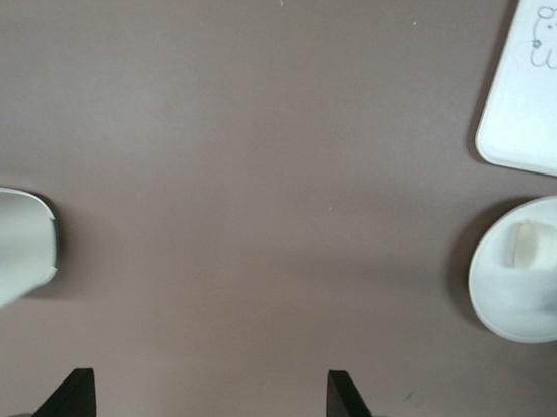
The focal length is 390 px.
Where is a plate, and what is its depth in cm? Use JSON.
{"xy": [516, 305], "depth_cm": 54.7}
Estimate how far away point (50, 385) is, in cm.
61.7
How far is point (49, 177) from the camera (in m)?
0.539
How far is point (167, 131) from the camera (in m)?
0.517
